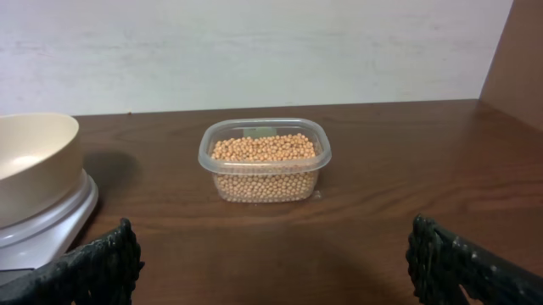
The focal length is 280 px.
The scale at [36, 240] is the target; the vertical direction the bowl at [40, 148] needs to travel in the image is down.
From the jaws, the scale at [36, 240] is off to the left as seen in the photo.
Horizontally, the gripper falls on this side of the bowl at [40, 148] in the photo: right
